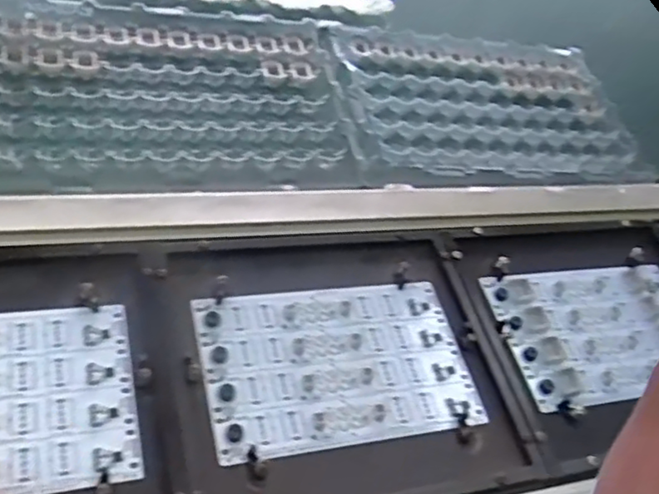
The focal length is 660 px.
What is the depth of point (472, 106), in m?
0.728
